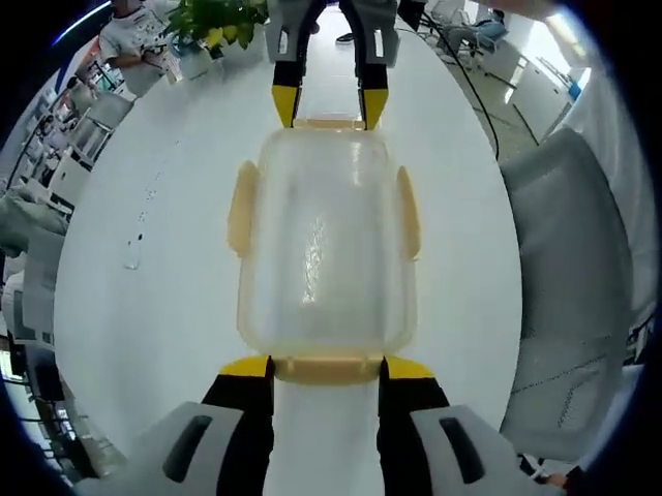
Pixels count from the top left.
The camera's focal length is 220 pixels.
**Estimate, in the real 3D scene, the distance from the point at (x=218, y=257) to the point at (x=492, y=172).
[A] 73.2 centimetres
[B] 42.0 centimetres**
B

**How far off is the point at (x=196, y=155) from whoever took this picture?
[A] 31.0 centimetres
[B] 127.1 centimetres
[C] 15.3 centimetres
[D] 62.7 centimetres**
A

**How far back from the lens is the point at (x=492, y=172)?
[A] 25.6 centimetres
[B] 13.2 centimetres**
A

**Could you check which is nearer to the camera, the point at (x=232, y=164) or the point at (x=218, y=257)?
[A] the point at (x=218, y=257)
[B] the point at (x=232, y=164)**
A

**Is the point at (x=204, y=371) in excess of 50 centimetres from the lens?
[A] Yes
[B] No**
B

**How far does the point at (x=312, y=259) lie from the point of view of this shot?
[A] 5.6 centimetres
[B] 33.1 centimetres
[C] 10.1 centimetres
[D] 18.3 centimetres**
D

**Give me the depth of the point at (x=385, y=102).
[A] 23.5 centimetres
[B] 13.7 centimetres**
B

